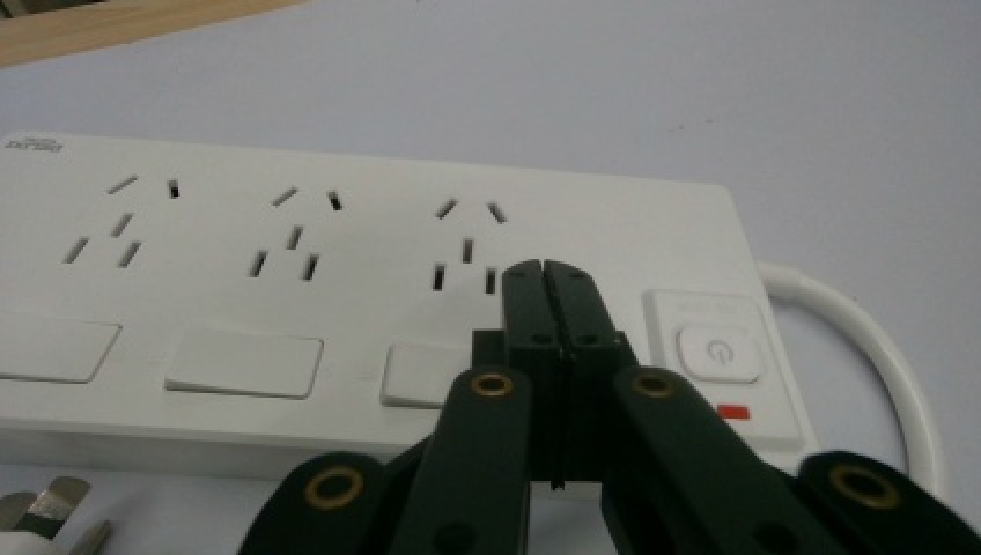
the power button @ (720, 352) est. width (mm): 18
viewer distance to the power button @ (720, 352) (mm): 111
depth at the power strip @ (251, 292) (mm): 117
